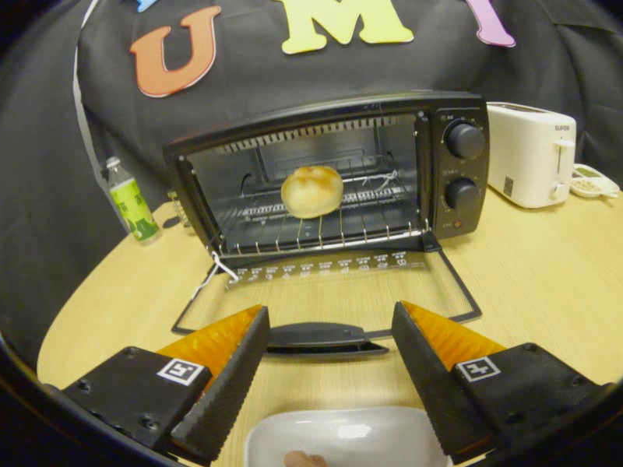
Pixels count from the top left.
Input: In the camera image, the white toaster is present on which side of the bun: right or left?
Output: right
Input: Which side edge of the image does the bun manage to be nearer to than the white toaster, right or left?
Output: left
